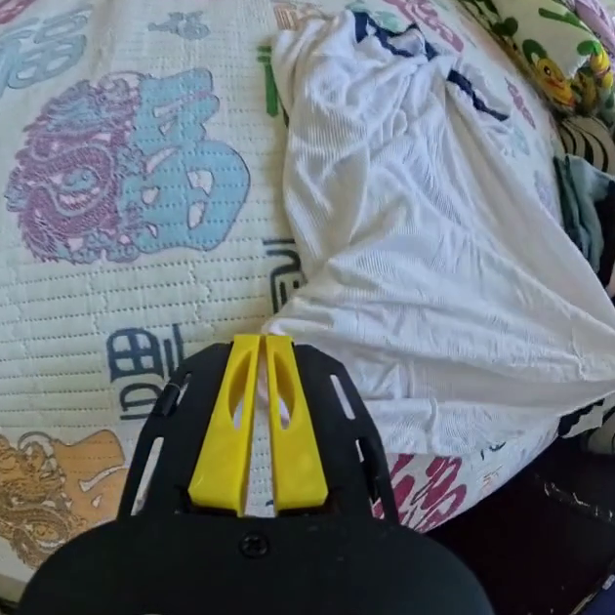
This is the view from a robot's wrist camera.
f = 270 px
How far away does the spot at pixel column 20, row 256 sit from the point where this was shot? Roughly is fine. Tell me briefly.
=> Roughly 11 cm from the viewpoint.
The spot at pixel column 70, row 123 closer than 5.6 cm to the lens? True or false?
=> False
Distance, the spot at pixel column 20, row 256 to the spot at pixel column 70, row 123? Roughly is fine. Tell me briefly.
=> Best guess: 10 cm.
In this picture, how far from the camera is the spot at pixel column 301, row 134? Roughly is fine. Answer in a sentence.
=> The depth is 17 cm.
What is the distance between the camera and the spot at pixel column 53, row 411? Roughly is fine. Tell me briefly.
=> Roughly 12 cm from the viewpoint.
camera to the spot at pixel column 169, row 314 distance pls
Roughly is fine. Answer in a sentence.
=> The spot at pixel column 169, row 314 sits about 15 cm away.
